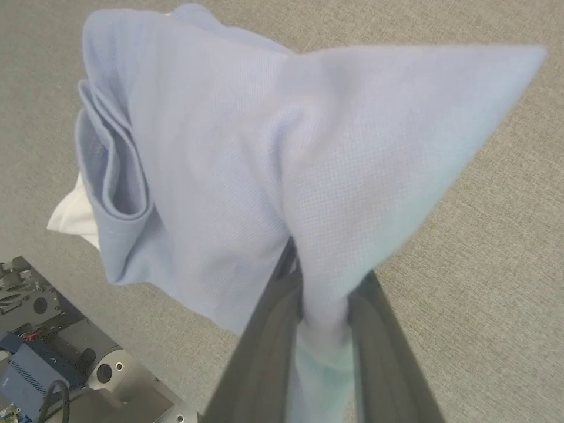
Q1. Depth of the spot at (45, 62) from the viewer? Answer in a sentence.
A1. It's roughly 26.1cm from the lens.

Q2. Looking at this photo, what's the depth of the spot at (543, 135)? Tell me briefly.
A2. About 16.6cm.

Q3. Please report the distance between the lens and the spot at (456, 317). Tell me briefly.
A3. 16.4cm.

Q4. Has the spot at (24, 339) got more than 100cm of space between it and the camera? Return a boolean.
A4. False

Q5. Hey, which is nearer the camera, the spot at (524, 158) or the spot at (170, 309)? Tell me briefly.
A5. Should be the spot at (524, 158).

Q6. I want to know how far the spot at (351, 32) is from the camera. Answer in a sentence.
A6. It's 19.5cm away.

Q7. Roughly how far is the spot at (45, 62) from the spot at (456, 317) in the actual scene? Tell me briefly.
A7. Around 37.8cm, point to point.

